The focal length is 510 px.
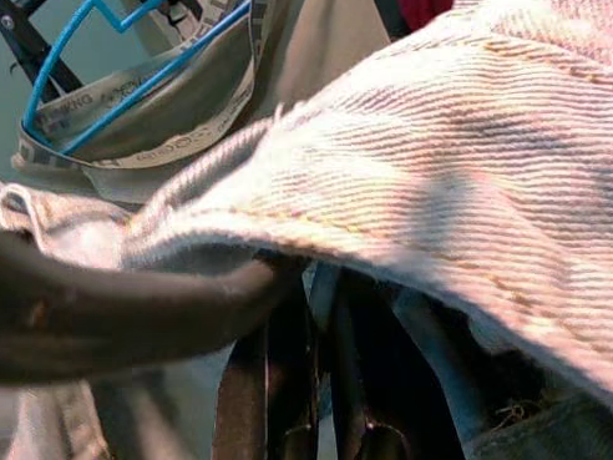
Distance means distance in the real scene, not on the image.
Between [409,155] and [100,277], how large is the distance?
4.6 centimetres

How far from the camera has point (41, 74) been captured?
0.378m

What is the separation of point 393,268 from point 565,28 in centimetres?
5.1

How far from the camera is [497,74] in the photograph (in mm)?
69

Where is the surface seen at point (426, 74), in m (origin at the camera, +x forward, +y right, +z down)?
(0.070, 0.017, -0.022)

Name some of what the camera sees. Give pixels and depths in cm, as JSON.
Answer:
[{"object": "dark curved bar", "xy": [59, 307], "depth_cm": 6.3}]

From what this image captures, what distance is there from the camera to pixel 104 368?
0.068 m

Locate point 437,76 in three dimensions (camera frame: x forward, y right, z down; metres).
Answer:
(0.069, 0.018, -0.021)

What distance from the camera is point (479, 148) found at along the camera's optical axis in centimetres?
6.6

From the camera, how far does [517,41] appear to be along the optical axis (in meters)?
0.072

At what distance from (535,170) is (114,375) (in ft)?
0.209

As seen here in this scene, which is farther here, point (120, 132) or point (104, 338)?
point (120, 132)

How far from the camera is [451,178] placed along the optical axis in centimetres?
6.5

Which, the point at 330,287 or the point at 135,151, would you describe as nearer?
the point at 330,287

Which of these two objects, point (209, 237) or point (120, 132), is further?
point (120, 132)

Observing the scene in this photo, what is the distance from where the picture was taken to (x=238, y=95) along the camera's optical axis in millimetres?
427

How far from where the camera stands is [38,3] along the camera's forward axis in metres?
0.450
